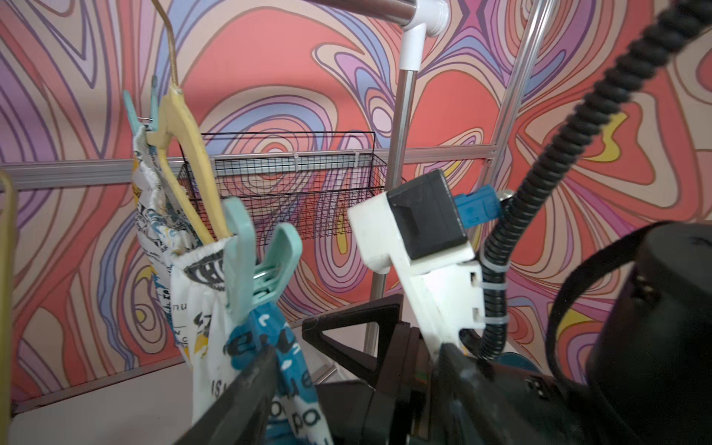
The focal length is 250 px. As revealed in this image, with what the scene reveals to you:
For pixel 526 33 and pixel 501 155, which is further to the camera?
pixel 501 155

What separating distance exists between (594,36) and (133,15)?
0.830 metres

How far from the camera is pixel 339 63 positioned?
1.640 ft

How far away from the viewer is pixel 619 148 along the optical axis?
494 millimetres

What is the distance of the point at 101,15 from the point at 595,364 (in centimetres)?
61.6

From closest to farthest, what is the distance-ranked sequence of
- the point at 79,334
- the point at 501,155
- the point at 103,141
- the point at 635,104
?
the point at 103,141 → the point at 635,104 → the point at 79,334 → the point at 501,155

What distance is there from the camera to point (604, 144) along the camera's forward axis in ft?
1.691

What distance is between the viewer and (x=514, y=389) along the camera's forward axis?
0.113 m

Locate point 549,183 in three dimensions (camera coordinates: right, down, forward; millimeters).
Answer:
(70, -12, 91)

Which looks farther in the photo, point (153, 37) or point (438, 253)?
point (153, 37)

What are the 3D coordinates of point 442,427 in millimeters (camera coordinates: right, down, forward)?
(31, 71, 90)

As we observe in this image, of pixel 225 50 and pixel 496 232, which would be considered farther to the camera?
pixel 225 50

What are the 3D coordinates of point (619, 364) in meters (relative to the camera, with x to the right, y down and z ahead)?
(0.102, 0.053, 0.097)

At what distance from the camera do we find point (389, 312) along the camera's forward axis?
17.3 cm

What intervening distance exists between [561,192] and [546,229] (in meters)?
0.097

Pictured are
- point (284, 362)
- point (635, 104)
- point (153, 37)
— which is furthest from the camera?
point (635, 104)

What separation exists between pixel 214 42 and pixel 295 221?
13.94 inches

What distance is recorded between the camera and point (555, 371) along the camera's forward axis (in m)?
0.120

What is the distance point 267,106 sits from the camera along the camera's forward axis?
0.481 meters

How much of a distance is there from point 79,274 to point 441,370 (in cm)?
67.5

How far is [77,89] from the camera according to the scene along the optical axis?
0.368m

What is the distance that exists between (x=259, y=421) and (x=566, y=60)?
0.802m

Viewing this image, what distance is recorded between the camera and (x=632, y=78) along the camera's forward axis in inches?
2.81
